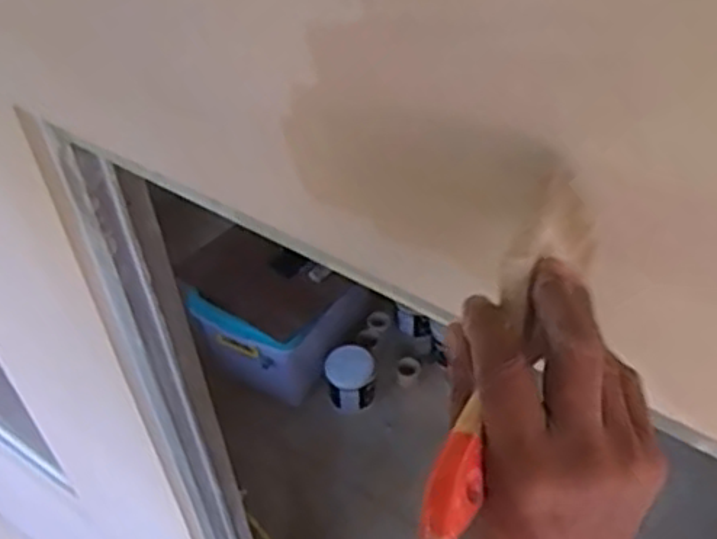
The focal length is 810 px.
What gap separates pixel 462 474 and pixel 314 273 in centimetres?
251.1

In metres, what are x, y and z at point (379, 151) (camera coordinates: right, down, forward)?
(0.014, -0.078, 0.536)

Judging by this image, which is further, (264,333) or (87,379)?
(264,333)

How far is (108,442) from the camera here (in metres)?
2.03

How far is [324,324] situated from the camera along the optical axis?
2.90 meters

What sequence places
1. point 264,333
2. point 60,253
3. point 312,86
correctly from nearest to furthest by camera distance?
point 312,86 < point 60,253 < point 264,333

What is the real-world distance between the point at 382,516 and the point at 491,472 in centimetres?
242.8

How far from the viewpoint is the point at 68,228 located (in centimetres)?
93.9

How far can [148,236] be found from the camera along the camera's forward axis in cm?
99.9

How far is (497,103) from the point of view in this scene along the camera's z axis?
17.51 inches

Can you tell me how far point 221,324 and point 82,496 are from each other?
2.881ft

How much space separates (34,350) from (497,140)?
159.7 centimetres

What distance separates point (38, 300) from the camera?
1728 mm

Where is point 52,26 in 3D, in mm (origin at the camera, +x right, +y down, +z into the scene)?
(-491, -390, 1299)

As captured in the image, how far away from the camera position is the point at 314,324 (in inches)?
112.05

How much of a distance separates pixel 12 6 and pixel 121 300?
58.3cm

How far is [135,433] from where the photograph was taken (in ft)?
6.69

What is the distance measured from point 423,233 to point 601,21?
0.732 ft

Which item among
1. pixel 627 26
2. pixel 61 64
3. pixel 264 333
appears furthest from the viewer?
pixel 264 333

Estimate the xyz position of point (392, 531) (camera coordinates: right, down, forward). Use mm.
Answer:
(109, 834, 2595)

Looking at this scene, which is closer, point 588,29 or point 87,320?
point 588,29

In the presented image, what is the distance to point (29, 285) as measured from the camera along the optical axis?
169.4 cm
